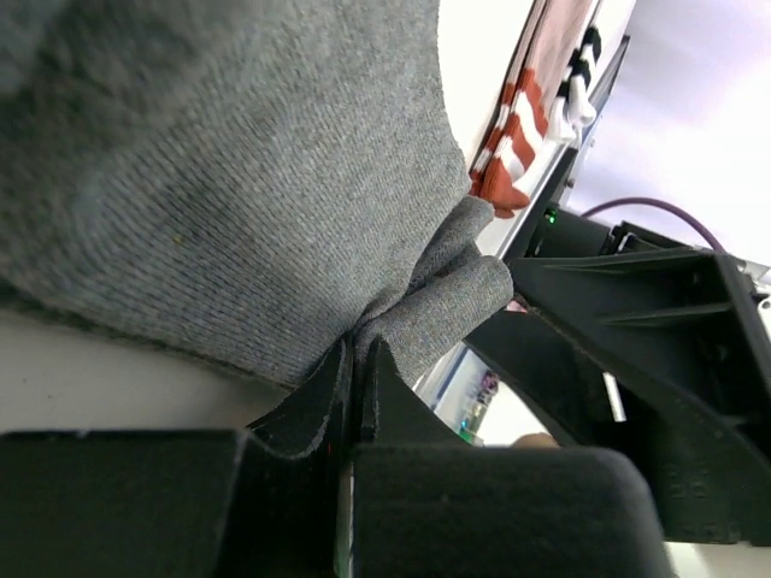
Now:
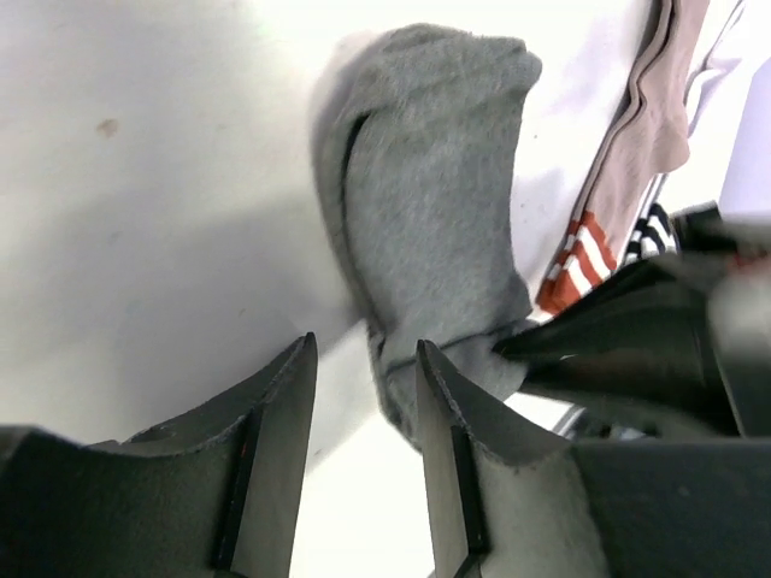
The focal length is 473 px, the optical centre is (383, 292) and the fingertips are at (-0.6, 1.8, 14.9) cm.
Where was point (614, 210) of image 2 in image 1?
[555, 56]
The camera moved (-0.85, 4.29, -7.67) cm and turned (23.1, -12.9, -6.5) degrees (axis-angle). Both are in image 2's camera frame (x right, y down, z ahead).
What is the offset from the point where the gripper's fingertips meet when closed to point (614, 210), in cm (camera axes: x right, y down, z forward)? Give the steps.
Same point in image 1: (555, 56)
Lens distortion: small
With the camera's turn undone = (555, 56) rotated by (-23.1, 12.9, 6.5) degrees = (679, 277)
Shift in y = 277 - 210 = 67 px
Pixels from centre = 277 - 292 = -15 px
Depth = (focal length * move down - pixels from centre * move ahead) / shift = (473 * 4.29 - (-15) * (-7.67)) / 67 = (2029.17 - 115.05) / 67 = 1914.12 / 67 = 28.6 cm
Right of the camera ≈ 14.2 cm
Down from the camera ≈ -5.0 cm
From the fingertips = (right, down, depth) - fingertips = (14.2, -5.0, 28.6) - (-0.6, 1.8, 14.9) = (14.8, -6.8, 13.7) cm
Would the fingertips close on that exact spot? no
